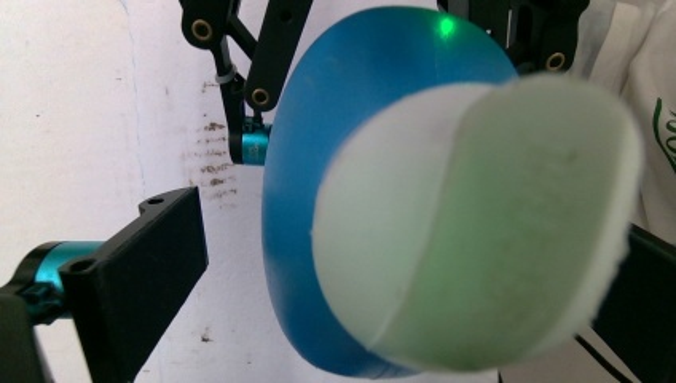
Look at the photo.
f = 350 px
### Depth estimate for pixel <176, 326>, please.
~0.294 m

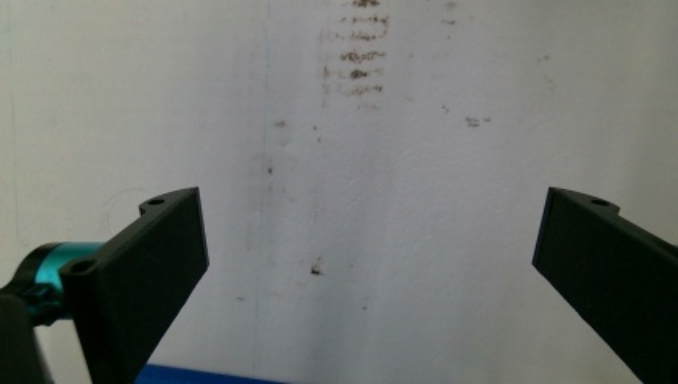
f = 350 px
### Depth estimate for pixel <502, 263>, please.
~0.234 m

